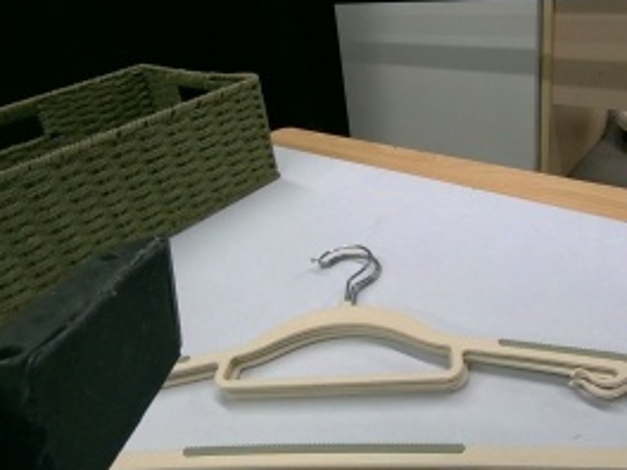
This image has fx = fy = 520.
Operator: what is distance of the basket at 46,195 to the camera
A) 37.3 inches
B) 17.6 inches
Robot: B)
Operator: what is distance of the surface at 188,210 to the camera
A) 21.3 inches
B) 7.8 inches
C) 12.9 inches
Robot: A)
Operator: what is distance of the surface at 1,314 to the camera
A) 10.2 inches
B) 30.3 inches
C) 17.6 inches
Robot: C)
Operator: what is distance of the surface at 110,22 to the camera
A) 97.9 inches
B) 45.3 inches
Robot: B)
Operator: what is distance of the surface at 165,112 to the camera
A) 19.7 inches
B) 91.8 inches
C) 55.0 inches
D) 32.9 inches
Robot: A)
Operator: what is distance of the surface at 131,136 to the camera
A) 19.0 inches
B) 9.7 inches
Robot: A)
